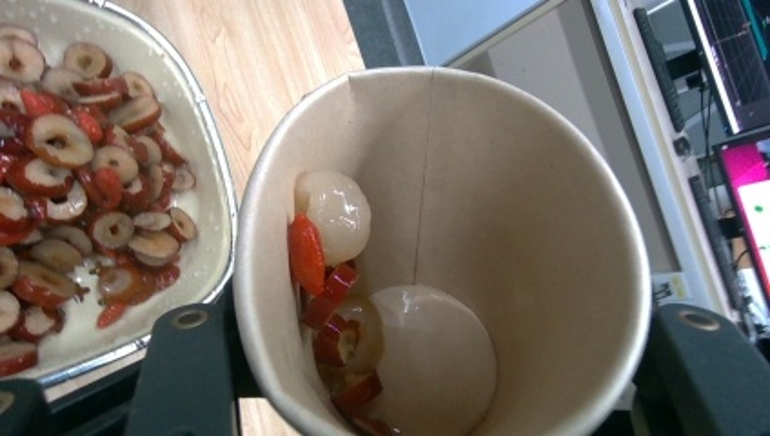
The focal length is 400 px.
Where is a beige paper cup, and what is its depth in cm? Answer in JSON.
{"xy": [505, 229], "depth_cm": 12.2}
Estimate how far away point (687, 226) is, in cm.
113.9
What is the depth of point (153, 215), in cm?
16.5
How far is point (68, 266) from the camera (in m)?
0.147
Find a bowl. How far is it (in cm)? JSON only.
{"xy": [66, 22], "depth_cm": 15.8}
